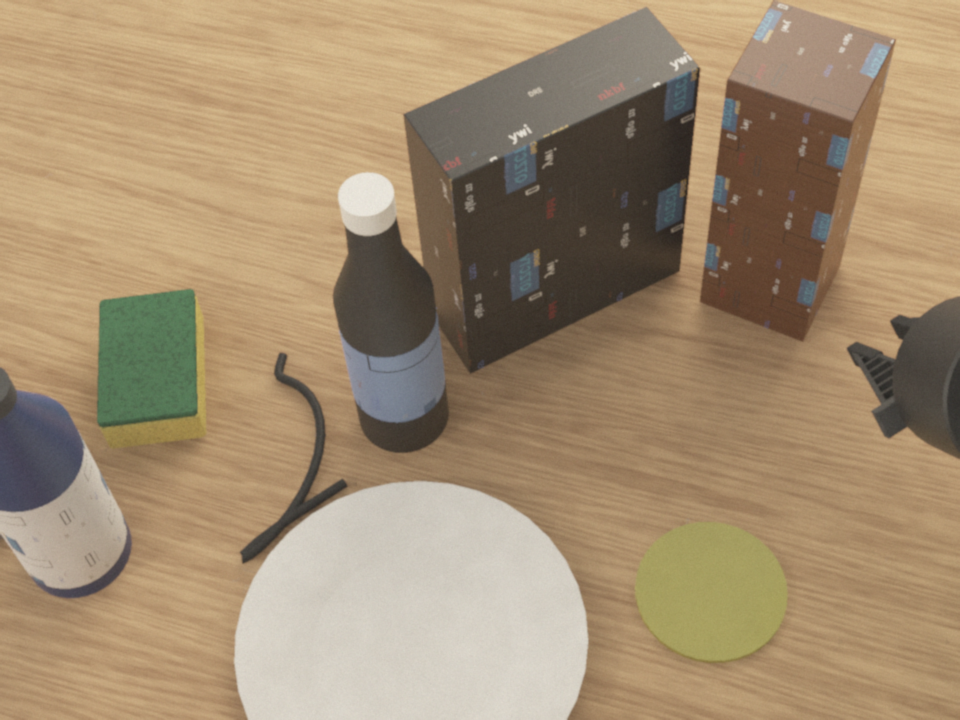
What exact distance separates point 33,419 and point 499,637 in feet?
0.993

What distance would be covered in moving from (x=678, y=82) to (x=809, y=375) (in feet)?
0.769

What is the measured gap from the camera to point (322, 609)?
3.129 ft

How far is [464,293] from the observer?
968 millimetres

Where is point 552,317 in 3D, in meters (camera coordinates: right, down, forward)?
(0.049, -0.029, 1.044)

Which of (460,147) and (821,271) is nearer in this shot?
(460,147)

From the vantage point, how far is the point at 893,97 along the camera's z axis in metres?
1.161

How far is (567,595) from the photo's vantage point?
0.940 m

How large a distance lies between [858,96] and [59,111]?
0.627 meters

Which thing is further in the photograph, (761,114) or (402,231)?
(402,231)

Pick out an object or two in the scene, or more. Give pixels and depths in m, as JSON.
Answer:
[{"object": "sponge", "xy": [151, 369], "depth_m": 1.020}, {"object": "coaster", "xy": [711, 592], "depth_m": 0.948}]

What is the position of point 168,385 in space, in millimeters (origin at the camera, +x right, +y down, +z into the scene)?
(-203, 17, 1012)

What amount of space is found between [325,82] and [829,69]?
44.9 cm

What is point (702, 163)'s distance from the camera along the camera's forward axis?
113.6cm

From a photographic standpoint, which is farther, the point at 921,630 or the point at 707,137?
the point at 707,137

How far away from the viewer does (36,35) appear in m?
1.239

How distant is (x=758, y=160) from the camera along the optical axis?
0.924m

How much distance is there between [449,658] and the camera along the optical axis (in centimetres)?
93.2
